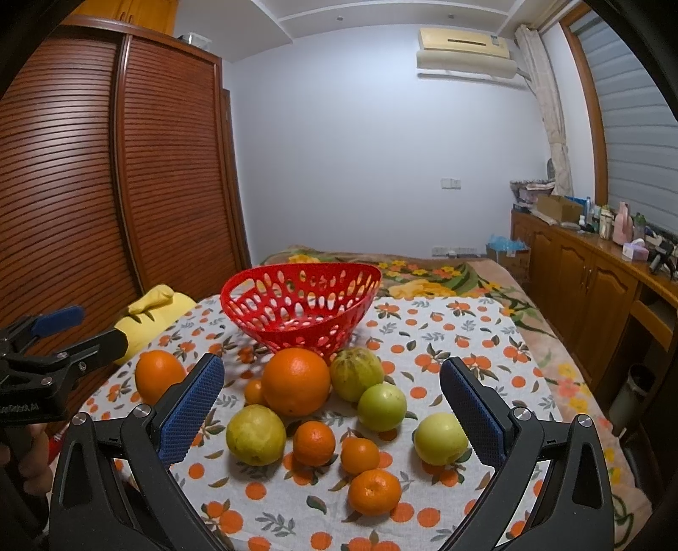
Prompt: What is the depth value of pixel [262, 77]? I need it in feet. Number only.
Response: 6.1

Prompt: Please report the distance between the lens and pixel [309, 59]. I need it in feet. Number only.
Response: 5.6

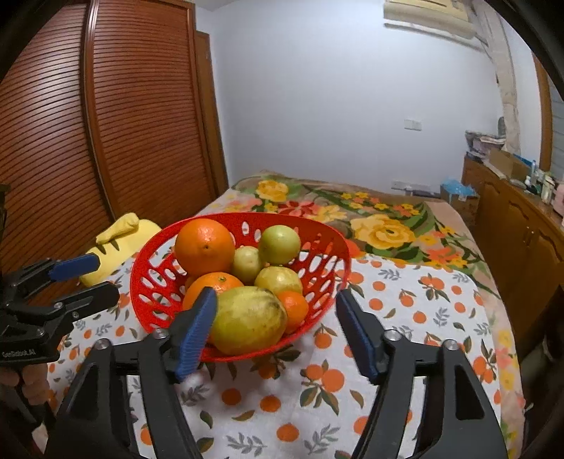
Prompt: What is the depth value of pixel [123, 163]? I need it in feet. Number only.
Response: 2.4

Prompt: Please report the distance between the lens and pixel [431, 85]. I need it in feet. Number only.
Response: 3.9

